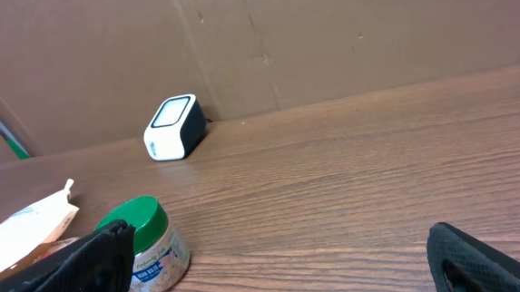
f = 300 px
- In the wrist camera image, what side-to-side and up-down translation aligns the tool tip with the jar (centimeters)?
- 12.7 centimetres to the left; 15.6 centimetres down
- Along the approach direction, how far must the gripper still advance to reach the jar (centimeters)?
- 14.1 centimetres
